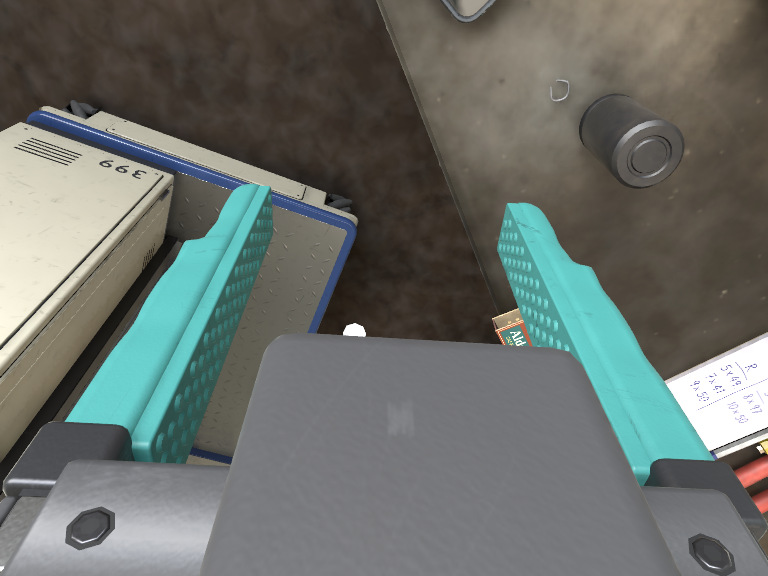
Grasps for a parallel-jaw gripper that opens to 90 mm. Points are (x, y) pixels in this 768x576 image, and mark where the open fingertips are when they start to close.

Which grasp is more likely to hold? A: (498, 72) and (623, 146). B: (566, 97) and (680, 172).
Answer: B

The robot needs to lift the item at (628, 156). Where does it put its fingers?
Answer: [[586, 178], [667, 91]]

